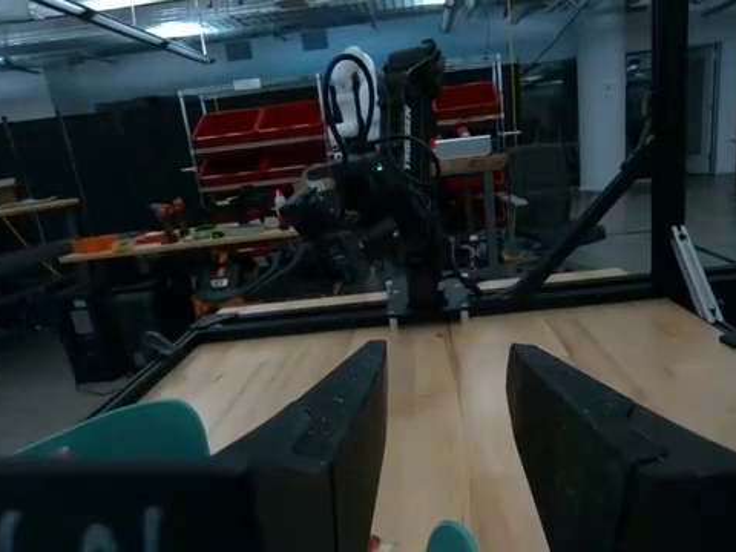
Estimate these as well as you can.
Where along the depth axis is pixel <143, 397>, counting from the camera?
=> 698 mm
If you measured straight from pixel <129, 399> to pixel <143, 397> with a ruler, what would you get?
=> 17 mm
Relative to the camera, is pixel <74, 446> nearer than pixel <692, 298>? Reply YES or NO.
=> YES
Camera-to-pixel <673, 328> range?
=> 643 mm
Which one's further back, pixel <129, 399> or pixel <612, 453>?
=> Pixel <129, 399>
